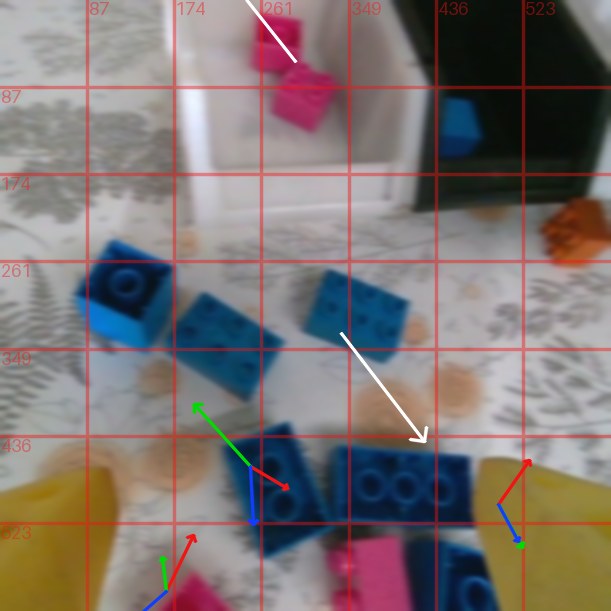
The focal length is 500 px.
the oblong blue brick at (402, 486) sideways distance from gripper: right 5 centimeters
